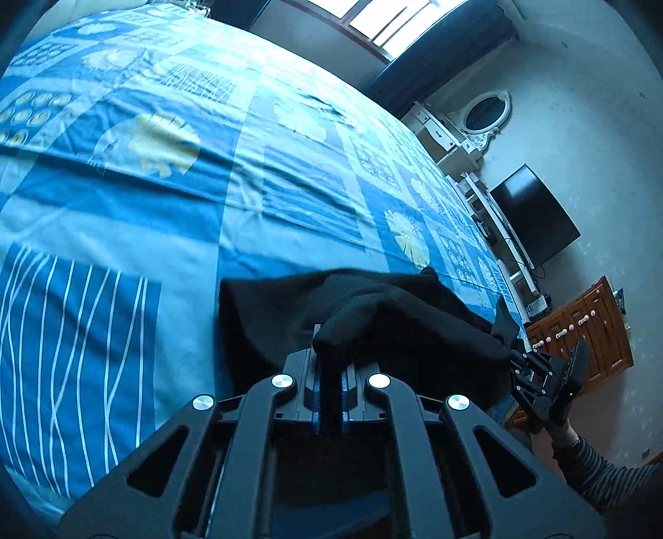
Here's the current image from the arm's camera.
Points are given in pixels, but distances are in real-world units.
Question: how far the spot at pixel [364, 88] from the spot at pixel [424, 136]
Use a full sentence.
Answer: The direct distance between the spot at pixel [364, 88] and the spot at pixel [424, 136] works out to 0.92 m.

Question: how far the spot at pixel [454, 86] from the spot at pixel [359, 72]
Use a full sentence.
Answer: The direct distance between the spot at pixel [454, 86] and the spot at pixel [359, 72] works out to 1.34 m.

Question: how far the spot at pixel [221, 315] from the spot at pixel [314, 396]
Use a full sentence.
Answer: The direct distance between the spot at pixel [221, 315] and the spot at pixel [314, 396] works out to 0.12 m.

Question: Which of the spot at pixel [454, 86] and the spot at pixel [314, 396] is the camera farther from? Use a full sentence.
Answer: Seen from the camera, of the spot at pixel [454, 86] and the spot at pixel [314, 396] the further one is the spot at pixel [454, 86].

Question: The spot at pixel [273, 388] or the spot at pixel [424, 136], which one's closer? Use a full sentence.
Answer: Of the spot at pixel [424, 136] and the spot at pixel [273, 388], the shallower in depth is the spot at pixel [273, 388].

